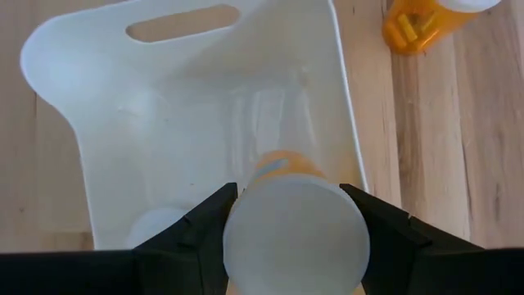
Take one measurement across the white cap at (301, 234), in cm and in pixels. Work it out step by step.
Real size: about 4.0 cm
Edges: (223, 234), (368, 234)
Apparent size = 368 - 223 = 145 px
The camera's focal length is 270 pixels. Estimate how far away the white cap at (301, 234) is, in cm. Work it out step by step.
Depth = focal length * real size / apparent size = 270 * 4.0 / 145 = 7.4 cm
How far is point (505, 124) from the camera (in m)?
0.181
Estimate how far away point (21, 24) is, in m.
0.204
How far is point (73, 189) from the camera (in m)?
0.193
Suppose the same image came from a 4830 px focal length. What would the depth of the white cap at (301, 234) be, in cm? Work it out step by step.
Depth = focal length * real size / apparent size = 4830 * 4.0 / 145 = 133.2 cm
